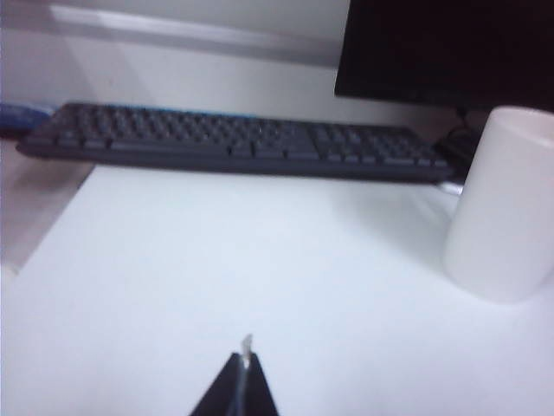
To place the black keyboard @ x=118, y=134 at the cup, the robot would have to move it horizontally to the right in the image.
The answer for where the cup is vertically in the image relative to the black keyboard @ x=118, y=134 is down.
